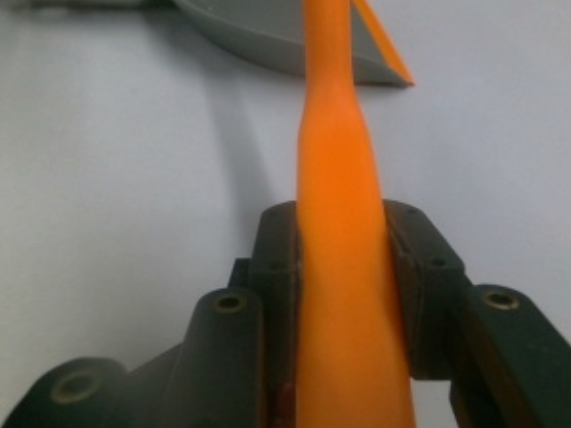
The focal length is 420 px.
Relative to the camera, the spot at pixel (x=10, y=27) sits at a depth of 245mm.
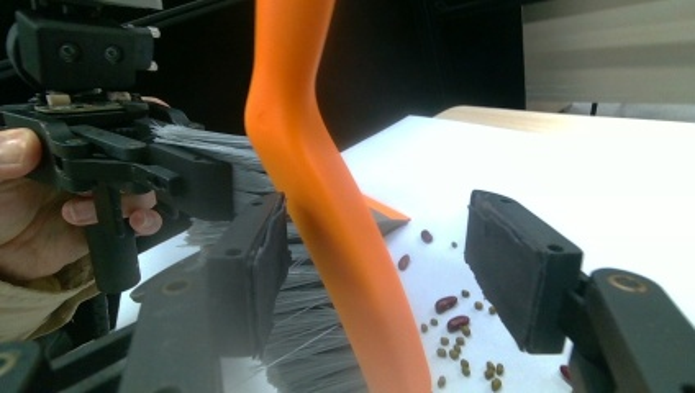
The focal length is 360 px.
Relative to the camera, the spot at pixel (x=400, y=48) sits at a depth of 1256mm.
